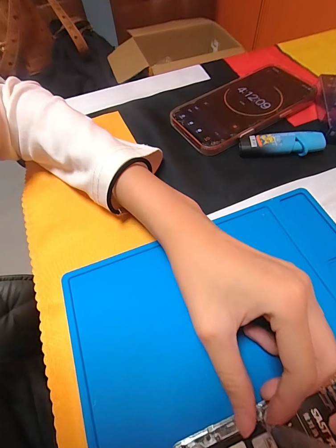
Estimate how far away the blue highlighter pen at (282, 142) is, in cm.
26.6
